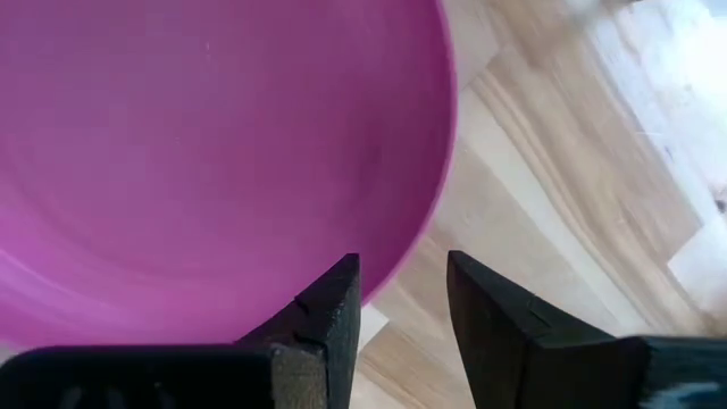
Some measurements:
For the fingers to line up with the pale pink plate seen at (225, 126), the hand should shift 69 mm to the left.
Relative to where the jaws point in the wrist view, the pale pink plate is 33 mm up.
The approach-axis offset between the TCP and the pale pink plate is 54 mm.
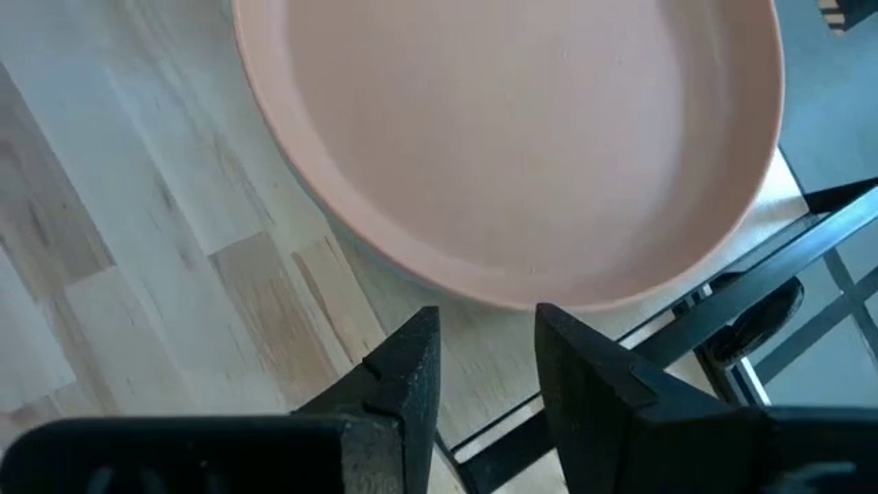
For the fingers to line up with the peach plate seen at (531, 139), the hand should shift 19 mm to the right.
Relative to where the jaws point in the wrist view, the peach plate is 36 mm up.
The approach-axis offset between the TCP and the peach plate is 68 mm.
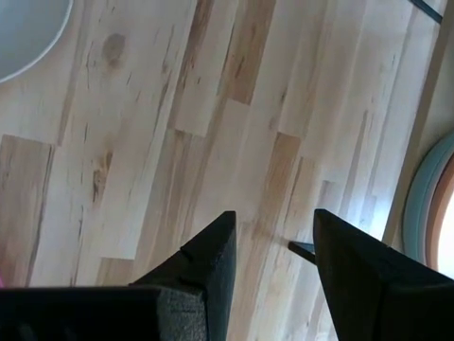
For the fingers to line up with the blue plate seen at (429, 170), the hand should shift 156 mm to the right.
The approach-axis offset between the TCP and the blue plate seen at (429, 170) is 168 mm.
